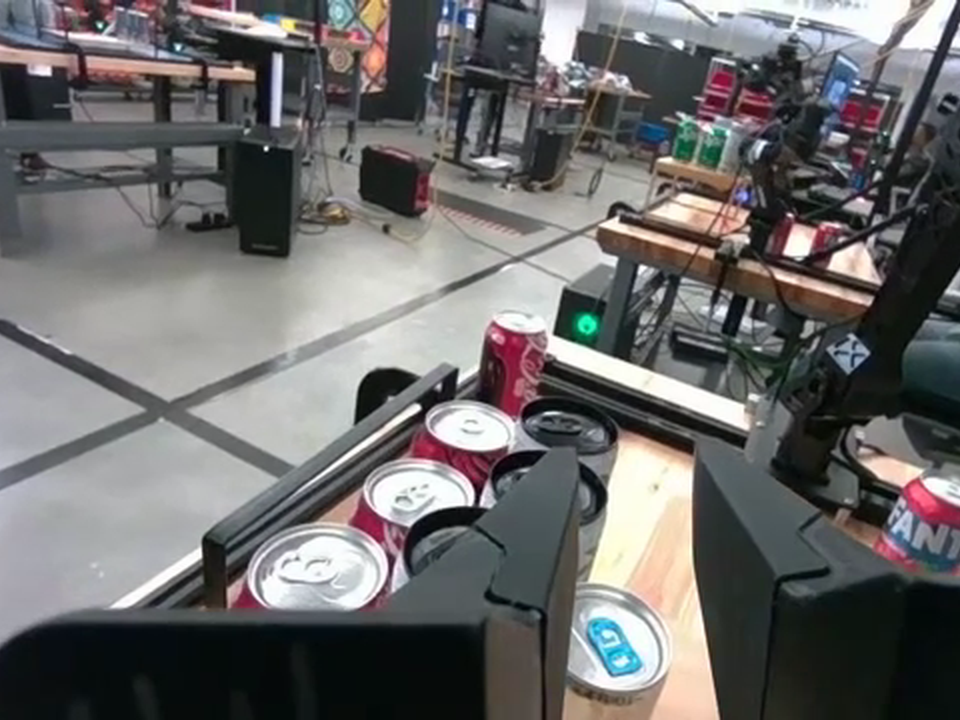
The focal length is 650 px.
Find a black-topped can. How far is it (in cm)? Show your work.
Position in the image: (559, 423)
Opposite edges: (521, 416), (617, 450)
Apparent span = sqrt((617 - 521)**2 + (450 - 416)**2) = 102 px
Real span ~ 5.4 cm
Depth = focal length * real span / apparent span = 650 * 5.4 / 102 = 34.4 cm
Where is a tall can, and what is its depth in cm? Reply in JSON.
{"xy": [621, 641], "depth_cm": 25.0}
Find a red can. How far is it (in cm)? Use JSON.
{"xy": [937, 527], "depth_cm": 52.3}
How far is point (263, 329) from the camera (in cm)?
272.9
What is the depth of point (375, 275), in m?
3.543
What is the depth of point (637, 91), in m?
5.257
